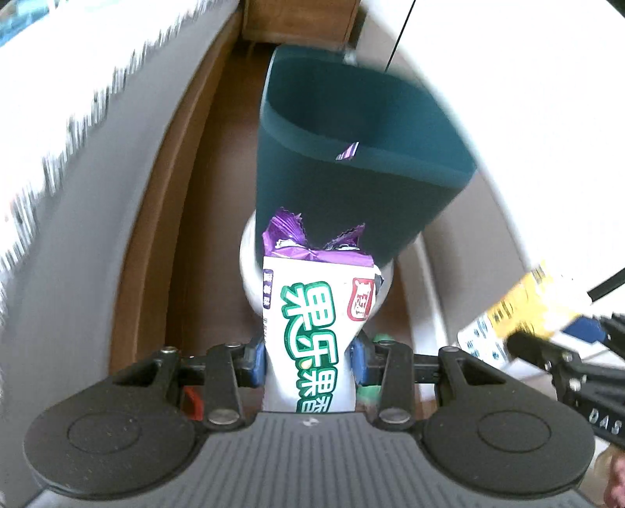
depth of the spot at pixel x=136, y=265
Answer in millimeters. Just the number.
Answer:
307
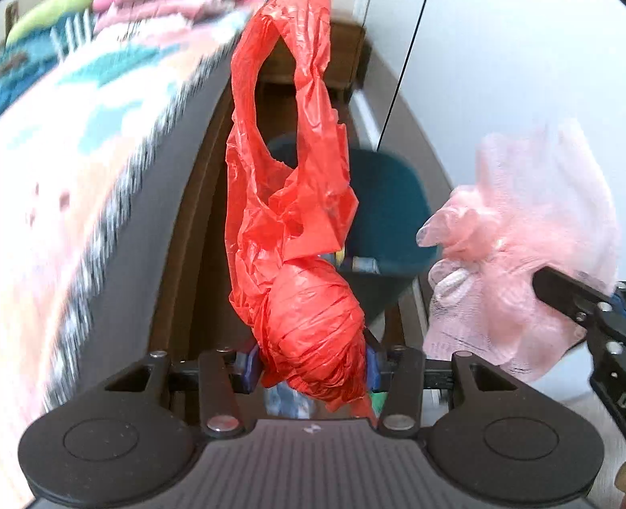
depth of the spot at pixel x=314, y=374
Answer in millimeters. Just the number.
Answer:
103
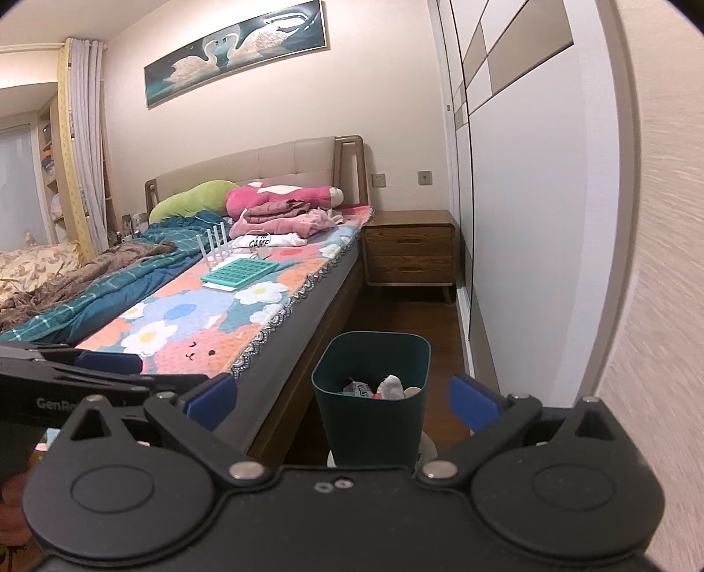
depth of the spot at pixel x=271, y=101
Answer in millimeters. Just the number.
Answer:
1735
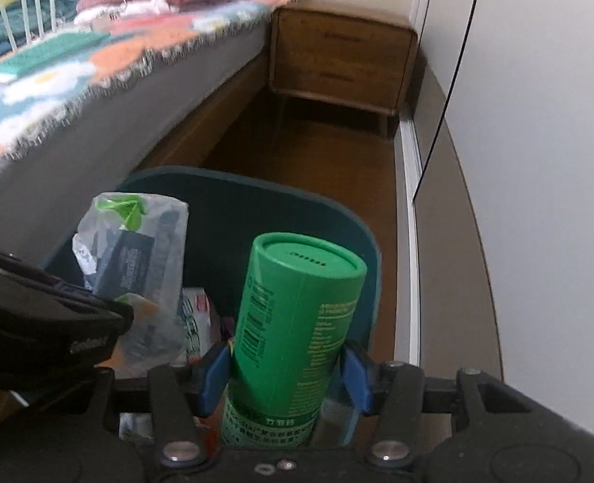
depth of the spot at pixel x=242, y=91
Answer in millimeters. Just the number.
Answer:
951
